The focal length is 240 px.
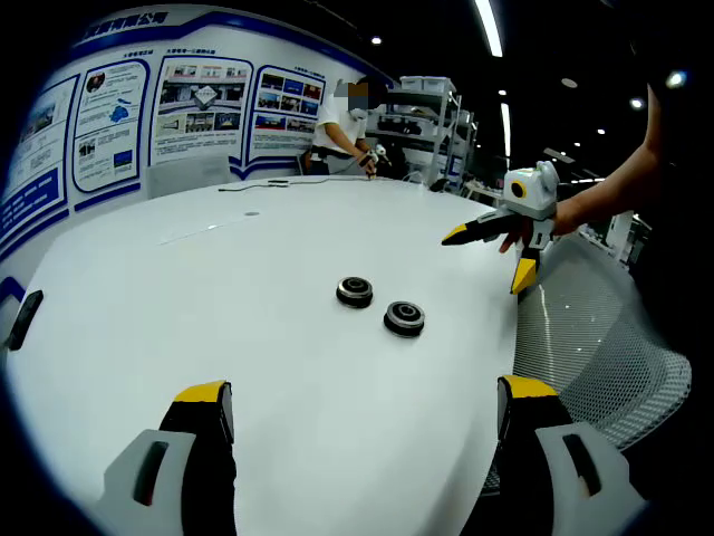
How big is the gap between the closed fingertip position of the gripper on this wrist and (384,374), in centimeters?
8.4

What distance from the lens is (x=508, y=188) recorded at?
0.28 m

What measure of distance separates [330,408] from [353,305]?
131 mm

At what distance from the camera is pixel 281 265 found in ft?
1.10

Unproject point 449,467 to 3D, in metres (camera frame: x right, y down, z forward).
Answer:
(0.062, 0.136, 0.117)

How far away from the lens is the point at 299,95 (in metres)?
2.01

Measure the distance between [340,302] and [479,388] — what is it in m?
0.18

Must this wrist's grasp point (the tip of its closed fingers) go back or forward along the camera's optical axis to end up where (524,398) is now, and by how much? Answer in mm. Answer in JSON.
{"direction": "back", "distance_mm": 43}

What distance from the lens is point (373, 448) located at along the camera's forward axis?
131 mm

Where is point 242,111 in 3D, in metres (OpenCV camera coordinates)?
(-1.127, -1.544, 1.634)

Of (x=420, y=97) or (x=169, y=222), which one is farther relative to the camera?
(x=420, y=97)

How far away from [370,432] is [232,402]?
0.347 ft

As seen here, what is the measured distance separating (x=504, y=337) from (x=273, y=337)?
268 millimetres

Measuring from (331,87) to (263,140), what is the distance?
1.17 metres

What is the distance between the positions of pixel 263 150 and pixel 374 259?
2361 mm

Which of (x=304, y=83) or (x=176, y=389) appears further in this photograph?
(x=304, y=83)

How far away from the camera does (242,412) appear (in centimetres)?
13.6

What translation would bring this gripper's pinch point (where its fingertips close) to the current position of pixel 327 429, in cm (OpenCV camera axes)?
(-2.8, 5.1, 2.5)

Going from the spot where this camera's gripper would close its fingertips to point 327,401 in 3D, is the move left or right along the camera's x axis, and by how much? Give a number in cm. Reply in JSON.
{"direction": "left", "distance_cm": 3.0}

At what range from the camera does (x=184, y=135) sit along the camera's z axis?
4.315 ft

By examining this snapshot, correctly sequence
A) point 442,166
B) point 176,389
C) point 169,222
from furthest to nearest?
point 442,166
point 169,222
point 176,389

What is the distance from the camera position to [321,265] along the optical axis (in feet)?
1.16

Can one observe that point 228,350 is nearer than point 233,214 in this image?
Yes

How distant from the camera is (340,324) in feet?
0.80

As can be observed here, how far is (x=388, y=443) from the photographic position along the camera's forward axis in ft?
0.44

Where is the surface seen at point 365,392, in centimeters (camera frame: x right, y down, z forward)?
(0.3, 9.5, 17.4)

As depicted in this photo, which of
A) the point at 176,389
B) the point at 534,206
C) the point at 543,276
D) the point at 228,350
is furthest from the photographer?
the point at 543,276
